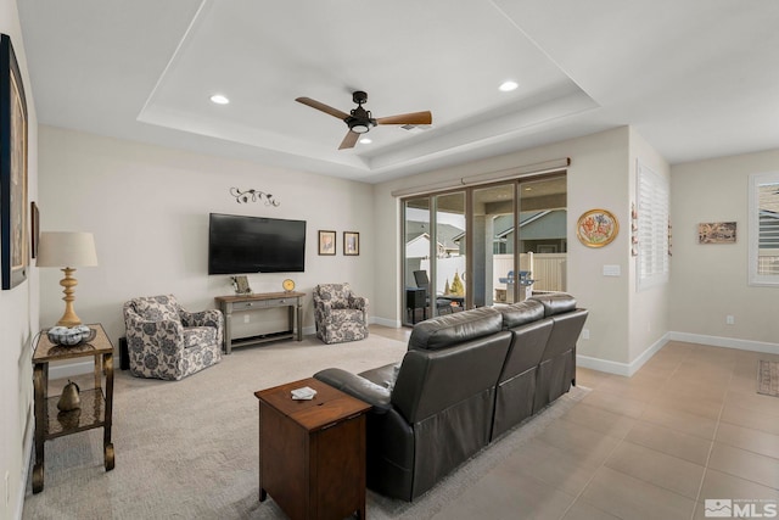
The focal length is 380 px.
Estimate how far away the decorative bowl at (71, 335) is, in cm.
235.0
